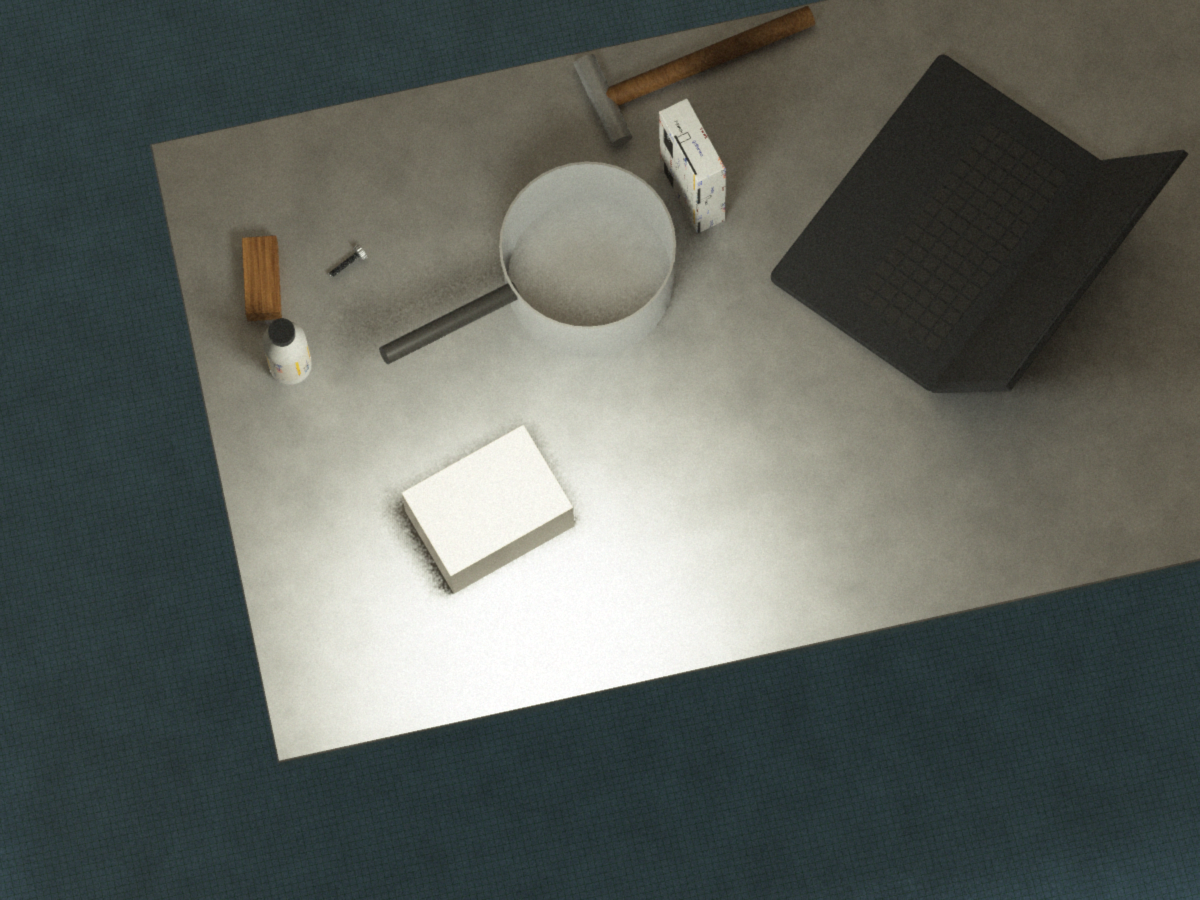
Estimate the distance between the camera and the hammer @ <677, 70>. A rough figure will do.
18 feet

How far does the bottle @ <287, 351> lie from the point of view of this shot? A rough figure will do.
18 feet

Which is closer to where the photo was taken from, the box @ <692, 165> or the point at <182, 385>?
The box @ <692, 165>

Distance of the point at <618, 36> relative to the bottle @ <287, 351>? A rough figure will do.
4 feet

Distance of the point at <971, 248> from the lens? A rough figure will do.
18 feet

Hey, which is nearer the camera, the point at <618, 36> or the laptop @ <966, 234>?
The laptop @ <966, 234>

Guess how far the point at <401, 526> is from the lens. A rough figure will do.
18 feet

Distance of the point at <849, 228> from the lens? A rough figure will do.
18 feet

